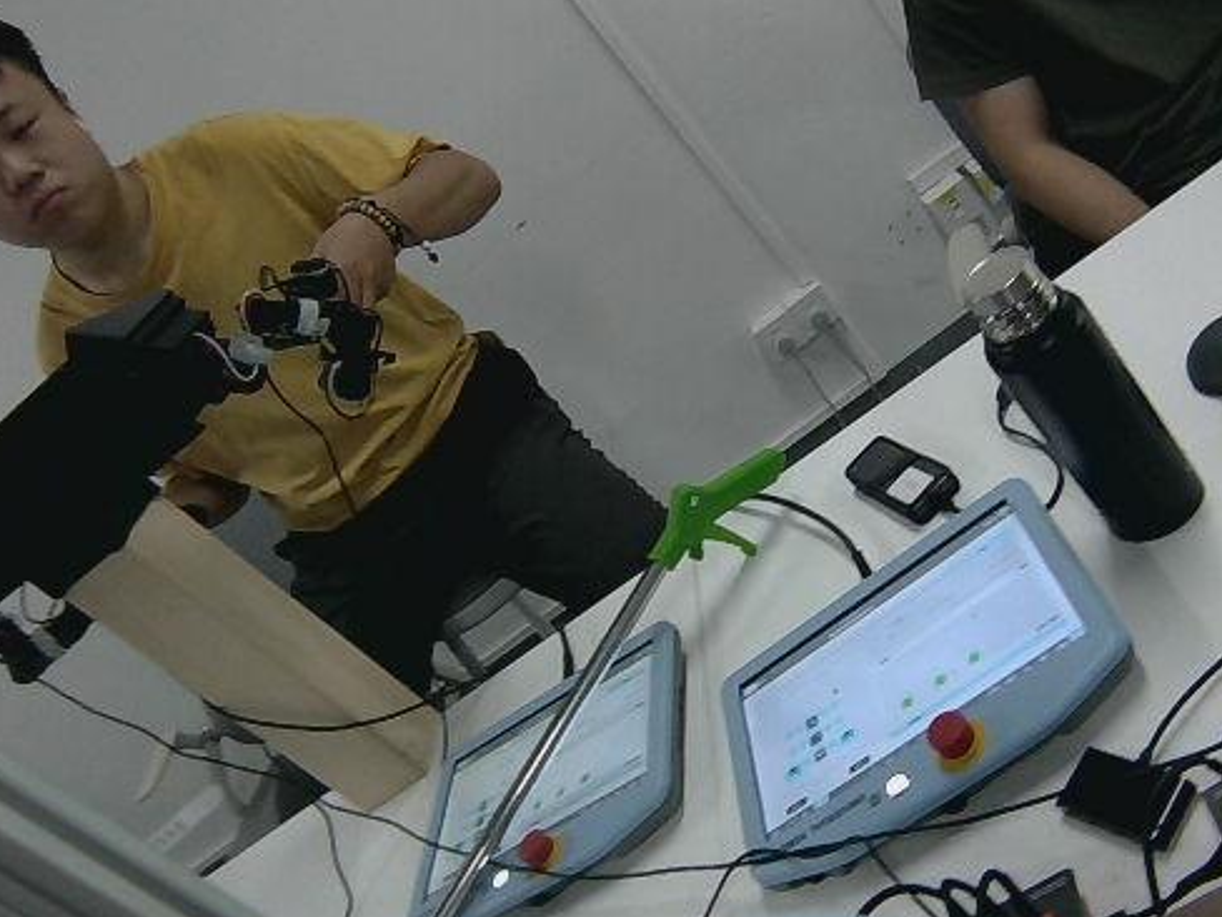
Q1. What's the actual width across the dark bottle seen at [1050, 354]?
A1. approximately 6.7 cm

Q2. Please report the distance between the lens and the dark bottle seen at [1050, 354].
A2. approximately 72.0 cm

